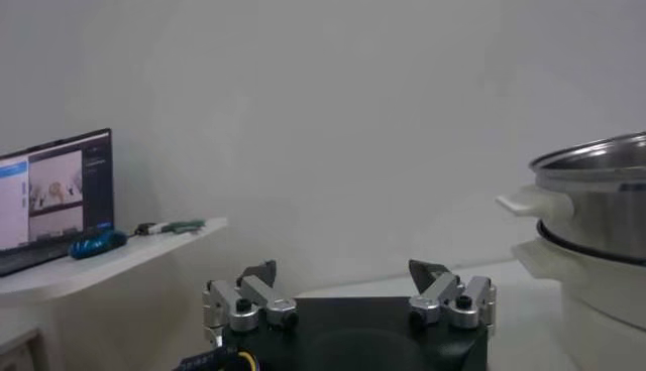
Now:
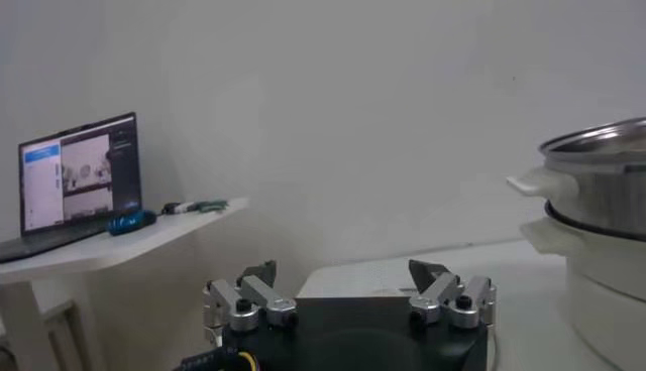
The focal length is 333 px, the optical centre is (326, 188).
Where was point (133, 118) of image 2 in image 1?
[108, 134]
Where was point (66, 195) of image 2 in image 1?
[32, 214]
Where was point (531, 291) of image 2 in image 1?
[524, 316]
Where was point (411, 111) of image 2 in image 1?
[396, 128]
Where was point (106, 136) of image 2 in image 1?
[79, 153]
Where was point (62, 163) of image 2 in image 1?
[29, 181]
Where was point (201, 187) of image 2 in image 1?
[180, 205]
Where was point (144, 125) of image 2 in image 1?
[121, 141]
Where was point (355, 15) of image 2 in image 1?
[339, 32]
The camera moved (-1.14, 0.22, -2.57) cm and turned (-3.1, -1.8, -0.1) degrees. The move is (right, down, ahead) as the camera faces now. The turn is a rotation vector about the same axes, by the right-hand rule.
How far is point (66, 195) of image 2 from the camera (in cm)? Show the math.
Same point in image 1: (32, 214)
Lens distortion: small
With the camera's turn undone = (32, 214) rotated by (3.1, 1.8, 0.1) degrees = (51, 195)
Disparity in x = 51 - 66 = -15 px
Pixels from centre = 51 - 326 = -275 px
Depth = (focal length * move right - pixels from centre * move ahead) / disparity = (333 * (-1.14) - (-275) * (-2.57)) / (-15) = (-379.62 - 706.75) / (-15) = -1086.37 / (-15) = 72.4 cm
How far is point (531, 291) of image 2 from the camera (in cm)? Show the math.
Same point in image 1: (524, 316)
Lens distortion: small
With the camera's turn undone = (524, 316) rotated by (3.1, 1.8, 0.1) degrees = (534, 298)
Disparity in y = 298 - 291 = 7 px, too small to triangulate
Estimated depth ≈ 48.7 cm
